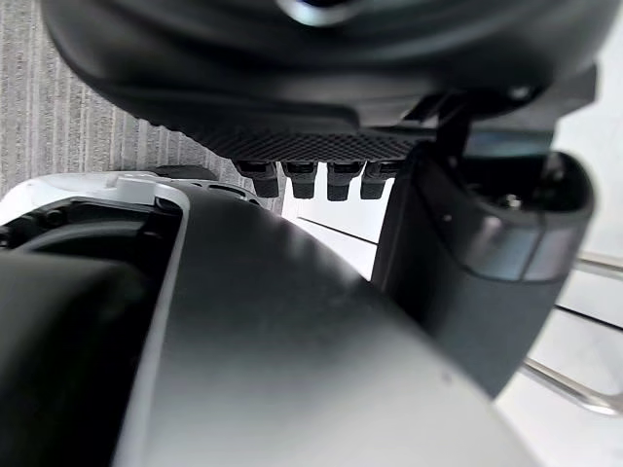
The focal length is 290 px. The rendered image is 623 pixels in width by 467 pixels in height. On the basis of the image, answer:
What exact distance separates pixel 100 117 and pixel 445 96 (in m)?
0.630

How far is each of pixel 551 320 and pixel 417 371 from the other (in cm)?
16.3

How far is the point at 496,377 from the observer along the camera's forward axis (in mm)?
63

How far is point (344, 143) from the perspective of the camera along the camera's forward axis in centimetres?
7.5

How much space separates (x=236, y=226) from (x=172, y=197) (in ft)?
0.126

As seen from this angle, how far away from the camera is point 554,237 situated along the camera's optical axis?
0.049 m

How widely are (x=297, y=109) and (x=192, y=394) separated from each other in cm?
4.9

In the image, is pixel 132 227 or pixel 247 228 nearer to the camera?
pixel 247 228

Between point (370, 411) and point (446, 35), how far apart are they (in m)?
0.056

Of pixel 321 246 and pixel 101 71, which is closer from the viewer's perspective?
pixel 101 71

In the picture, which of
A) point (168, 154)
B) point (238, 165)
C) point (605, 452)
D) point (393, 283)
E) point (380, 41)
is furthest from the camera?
point (168, 154)

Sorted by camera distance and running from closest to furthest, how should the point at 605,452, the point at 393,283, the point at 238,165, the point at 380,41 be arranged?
the point at 380,41, the point at 393,283, the point at 238,165, the point at 605,452

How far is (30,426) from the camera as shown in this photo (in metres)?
0.038

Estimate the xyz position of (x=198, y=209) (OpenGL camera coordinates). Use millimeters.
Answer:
(-38, 11, -84)

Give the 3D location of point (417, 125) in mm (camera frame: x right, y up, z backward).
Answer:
(19, 26, -61)

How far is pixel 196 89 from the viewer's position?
0.050 metres

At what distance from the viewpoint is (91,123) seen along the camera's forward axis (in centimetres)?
48.5

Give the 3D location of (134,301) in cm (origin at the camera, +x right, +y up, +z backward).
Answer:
(-3.9, -1.0, -5.8)

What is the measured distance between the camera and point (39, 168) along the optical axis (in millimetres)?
469

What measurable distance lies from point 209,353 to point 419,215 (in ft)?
0.155

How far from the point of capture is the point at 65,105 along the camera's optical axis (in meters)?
0.465

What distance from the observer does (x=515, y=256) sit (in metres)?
0.051

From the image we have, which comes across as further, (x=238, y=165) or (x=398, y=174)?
(x=238, y=165)
